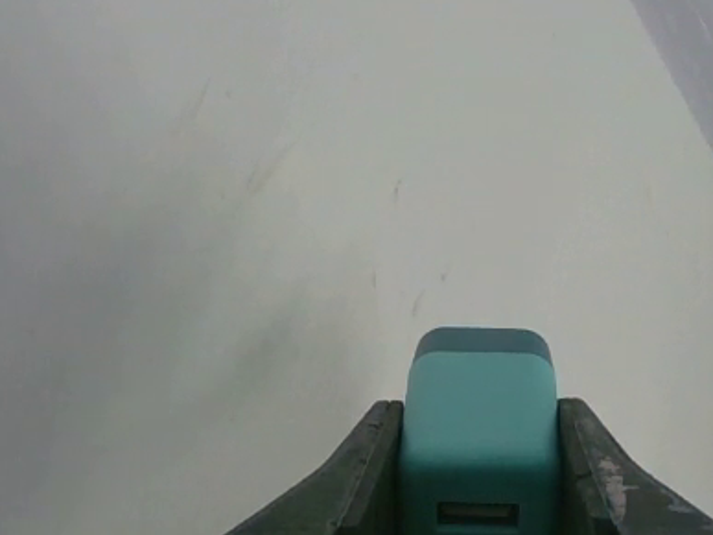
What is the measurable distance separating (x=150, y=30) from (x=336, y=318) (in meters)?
0.084

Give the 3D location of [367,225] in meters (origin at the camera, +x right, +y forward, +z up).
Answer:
(0.004, 0.238, 0.012)

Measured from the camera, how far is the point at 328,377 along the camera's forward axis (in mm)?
219

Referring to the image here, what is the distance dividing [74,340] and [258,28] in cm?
9.7

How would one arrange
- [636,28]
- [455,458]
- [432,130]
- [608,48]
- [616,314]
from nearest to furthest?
[455,458] → [432,130] → [616,314] → [608,48] → [636,28]

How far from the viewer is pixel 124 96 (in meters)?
0.190

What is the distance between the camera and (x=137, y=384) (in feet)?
0.593

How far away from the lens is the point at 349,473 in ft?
0.347

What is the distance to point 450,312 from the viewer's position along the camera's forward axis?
26.0 cm

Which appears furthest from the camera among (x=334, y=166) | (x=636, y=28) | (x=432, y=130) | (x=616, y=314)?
(x=636, y=28)

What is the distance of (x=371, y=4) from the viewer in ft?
0.834

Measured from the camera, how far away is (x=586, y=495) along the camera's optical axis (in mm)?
93

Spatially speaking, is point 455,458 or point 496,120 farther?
point 496,120

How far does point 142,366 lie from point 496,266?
140 mm

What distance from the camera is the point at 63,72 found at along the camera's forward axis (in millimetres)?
181

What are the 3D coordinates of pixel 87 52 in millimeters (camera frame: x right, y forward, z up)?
(-56, 185, 46)

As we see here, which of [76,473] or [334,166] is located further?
[334,166]

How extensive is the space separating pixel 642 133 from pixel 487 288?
0.166 meters

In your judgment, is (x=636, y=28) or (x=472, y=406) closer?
(x=472, y=406)

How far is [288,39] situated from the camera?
0.747ft

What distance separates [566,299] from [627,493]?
229 mm

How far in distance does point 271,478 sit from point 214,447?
0.018 m

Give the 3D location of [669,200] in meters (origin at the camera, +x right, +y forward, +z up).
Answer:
(0.165, 0.403, 0.036)
